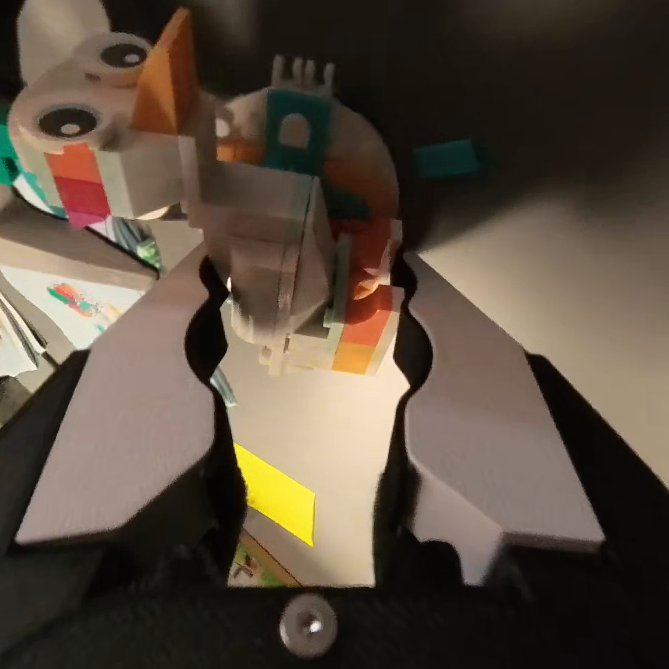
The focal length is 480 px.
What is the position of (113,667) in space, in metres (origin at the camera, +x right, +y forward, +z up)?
(-0.022, 0.049, -0.032)

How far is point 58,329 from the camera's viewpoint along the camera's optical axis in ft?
1.222

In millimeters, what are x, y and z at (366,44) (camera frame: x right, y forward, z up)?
(8, 118, 75)

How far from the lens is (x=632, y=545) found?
0.066 m

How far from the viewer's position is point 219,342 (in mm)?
104

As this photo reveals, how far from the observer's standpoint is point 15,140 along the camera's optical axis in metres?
0.080

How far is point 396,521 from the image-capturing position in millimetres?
84

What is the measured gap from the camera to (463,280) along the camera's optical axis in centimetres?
14.8

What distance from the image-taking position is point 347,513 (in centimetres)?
29.0

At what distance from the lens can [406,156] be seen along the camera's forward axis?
0.432 ft

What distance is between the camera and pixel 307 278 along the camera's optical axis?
112 mm
